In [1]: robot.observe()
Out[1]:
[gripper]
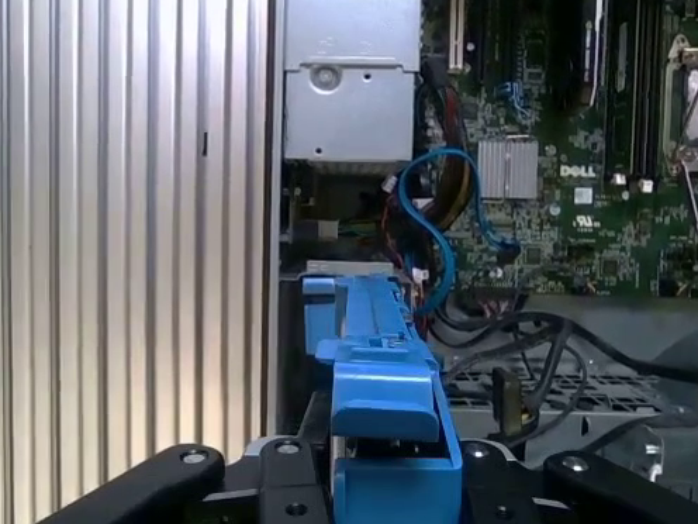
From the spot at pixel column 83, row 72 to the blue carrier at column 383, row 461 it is 42.8cm.
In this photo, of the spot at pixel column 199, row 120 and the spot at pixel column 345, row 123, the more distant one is the spot at pixel column 199, row 120.
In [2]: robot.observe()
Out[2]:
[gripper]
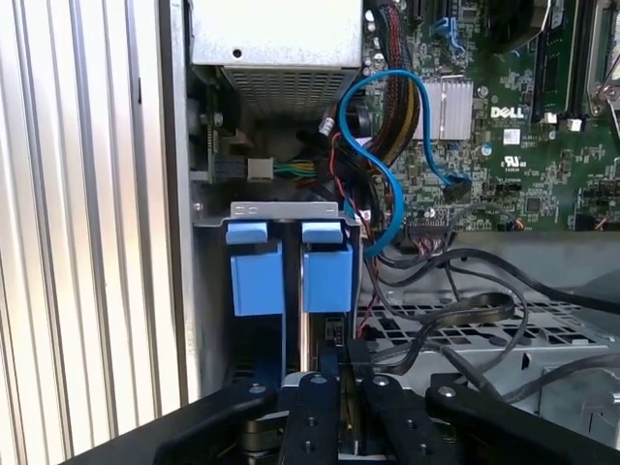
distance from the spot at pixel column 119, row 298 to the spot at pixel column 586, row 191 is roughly 39.2cm
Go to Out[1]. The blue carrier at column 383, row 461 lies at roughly 10.7cm from the camera.
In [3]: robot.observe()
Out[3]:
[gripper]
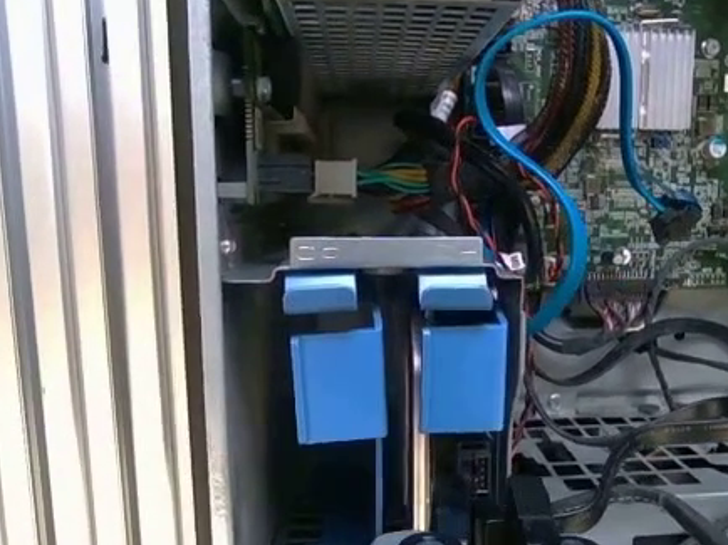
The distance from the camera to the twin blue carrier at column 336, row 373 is 15.5cm.
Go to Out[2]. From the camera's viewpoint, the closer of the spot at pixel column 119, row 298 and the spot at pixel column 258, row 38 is the spot at pixel column 258, row 38.
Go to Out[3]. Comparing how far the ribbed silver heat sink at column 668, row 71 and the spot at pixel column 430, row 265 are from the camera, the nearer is the spot at pixel column 430, row 265.
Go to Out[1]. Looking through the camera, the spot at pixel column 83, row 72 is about 42.5cm away.
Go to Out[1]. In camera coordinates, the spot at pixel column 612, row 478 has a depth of 10.8cm.
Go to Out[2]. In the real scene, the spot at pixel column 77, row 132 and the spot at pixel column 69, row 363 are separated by 19.5cm, point to point.
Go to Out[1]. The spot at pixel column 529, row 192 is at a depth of 41.0cm.
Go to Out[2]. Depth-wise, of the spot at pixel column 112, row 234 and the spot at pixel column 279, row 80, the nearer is the spot at pixel column 279, row 80.
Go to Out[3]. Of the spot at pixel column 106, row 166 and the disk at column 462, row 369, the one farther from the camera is the spot at pixel column 106, row 166.
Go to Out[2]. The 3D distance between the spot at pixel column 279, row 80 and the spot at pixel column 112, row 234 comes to 22.0cm.
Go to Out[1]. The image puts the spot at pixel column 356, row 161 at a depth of 27.3cm.
